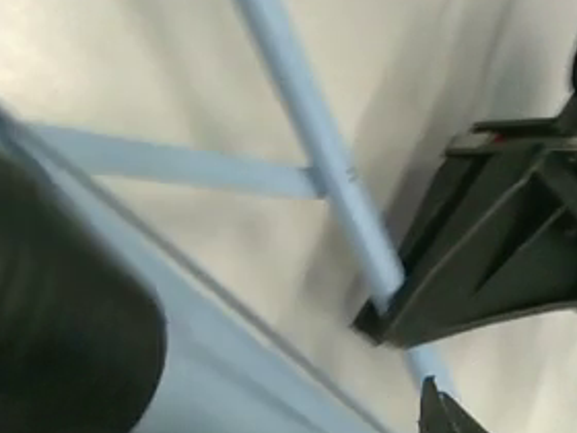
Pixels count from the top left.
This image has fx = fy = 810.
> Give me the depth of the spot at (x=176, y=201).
29.3 cm
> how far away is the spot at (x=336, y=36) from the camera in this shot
33.6 cm
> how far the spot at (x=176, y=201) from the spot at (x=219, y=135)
3.0 cm
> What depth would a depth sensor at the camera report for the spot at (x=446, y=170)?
32.2 cm
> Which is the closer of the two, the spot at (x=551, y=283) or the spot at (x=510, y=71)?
The spot at (x=551, y=283)
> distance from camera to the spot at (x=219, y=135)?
30.4 cm
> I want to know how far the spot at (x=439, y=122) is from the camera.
36.9 cm
